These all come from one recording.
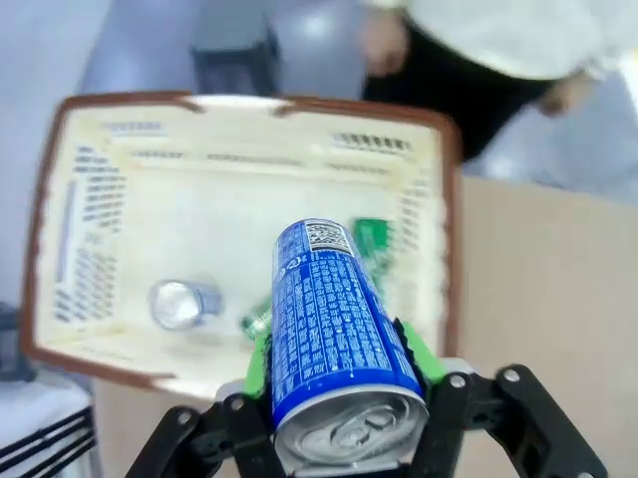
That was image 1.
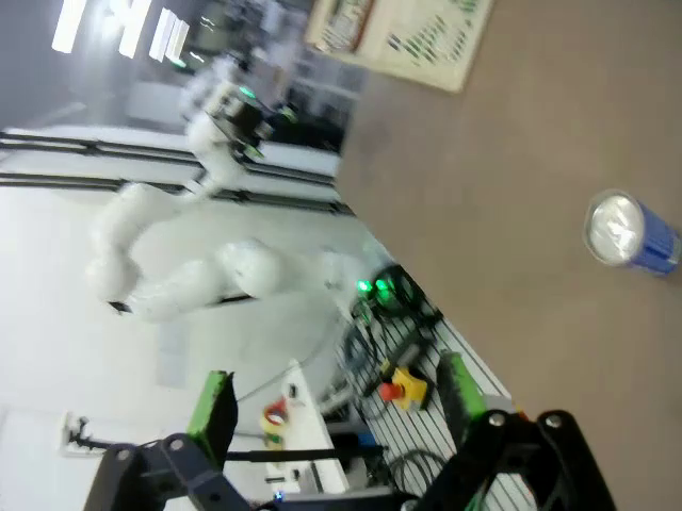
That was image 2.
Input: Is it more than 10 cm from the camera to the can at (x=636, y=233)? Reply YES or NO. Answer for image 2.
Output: YES
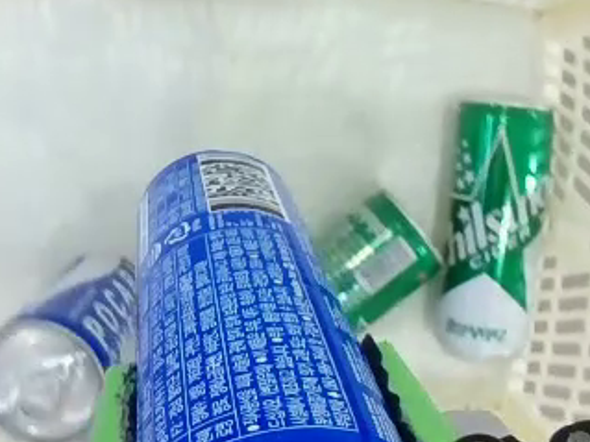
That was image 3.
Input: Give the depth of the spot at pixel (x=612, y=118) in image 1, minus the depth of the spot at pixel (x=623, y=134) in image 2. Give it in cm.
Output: 108.4 cm
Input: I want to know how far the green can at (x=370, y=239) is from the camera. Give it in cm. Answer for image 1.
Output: 43.2 cm
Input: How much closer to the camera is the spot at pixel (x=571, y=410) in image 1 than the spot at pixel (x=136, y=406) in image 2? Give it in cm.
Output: 167.2 cm
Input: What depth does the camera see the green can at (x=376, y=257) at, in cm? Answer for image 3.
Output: 32.1 cm
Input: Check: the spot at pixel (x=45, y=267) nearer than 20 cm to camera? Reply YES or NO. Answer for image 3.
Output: NO
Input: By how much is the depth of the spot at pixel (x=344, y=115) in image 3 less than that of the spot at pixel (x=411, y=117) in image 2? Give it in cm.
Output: 35.3 cm
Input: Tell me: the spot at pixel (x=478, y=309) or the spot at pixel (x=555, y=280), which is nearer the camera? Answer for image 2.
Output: The spot at pixel (x=555, y=280)
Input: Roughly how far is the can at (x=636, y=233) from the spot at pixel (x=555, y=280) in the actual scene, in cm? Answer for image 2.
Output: 20.6 cm
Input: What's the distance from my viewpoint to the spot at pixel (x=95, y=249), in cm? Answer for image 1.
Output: 37.6 cm
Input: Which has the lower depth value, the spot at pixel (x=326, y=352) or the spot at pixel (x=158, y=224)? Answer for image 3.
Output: The spot at pixel (x=326, y=352)
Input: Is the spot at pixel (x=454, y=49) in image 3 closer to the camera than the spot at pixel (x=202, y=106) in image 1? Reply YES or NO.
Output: NO
